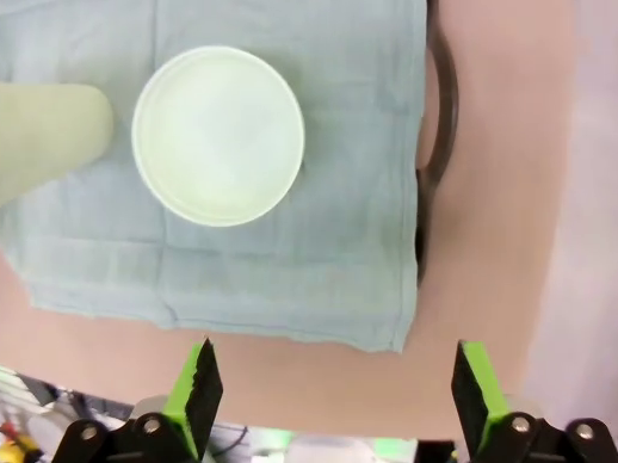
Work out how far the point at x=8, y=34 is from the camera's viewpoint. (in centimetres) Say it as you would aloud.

Thirty centimetres.

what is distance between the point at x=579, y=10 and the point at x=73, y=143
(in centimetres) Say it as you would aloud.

One hundred thirty-two centimetres.

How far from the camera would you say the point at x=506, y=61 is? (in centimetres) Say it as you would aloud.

Twenty-seven centimetres.

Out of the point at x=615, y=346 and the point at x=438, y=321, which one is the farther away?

The point at x=615, y=346.

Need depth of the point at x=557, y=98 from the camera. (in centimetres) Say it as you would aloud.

Twenty-seven centimetres.

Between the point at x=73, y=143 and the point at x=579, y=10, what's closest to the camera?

The point at x=73, y=143.

